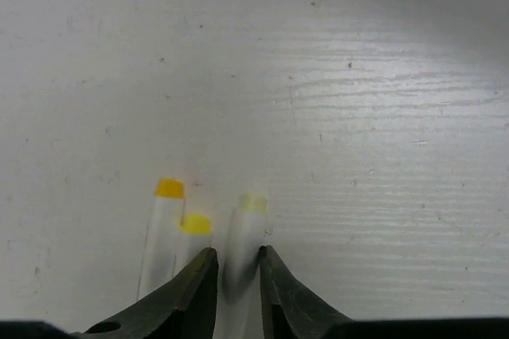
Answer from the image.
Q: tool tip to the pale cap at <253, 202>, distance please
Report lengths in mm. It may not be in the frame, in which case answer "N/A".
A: 21
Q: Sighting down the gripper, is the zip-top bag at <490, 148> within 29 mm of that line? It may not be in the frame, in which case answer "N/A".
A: N/A
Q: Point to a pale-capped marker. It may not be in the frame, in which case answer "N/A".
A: <239, 256>
